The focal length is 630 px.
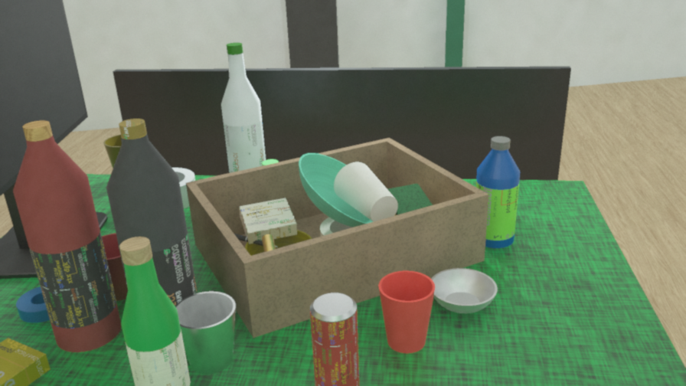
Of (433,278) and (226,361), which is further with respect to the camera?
(433,278)

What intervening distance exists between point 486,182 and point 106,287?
1.964ft

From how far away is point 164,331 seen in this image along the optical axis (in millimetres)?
676

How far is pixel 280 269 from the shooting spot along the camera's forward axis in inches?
33.65

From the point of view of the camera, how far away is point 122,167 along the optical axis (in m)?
0.760

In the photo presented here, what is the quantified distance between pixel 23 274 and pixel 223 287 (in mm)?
340

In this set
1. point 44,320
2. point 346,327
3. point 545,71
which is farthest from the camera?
point 545,71

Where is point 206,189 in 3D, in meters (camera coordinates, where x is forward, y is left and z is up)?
(1.075, 0.232, 0.006)

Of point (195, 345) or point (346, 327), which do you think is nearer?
point (346, 327)

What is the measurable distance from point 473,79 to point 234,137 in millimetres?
609

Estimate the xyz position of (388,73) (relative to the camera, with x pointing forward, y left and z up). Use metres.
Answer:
(1.525, -0.110, 0.289)

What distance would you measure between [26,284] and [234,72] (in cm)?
52.0

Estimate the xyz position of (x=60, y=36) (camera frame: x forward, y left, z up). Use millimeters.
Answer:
(1222, 547, 303)

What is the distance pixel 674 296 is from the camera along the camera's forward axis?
215.8 centimetres

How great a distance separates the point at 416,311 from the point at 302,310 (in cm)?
18.3

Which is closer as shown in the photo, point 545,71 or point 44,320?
point 44,320

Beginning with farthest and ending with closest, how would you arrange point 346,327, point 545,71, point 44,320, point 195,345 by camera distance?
1. point 545,71
2. point 44,320
3. point 195,345
4. point 346,327

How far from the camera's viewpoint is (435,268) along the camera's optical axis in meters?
0.990

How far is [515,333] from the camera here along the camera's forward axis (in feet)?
2.832

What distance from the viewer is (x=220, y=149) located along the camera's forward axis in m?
1.664

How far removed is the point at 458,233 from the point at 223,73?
0.840 meters

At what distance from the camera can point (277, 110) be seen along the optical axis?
159.9 centimetres

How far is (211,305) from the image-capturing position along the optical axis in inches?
33.12
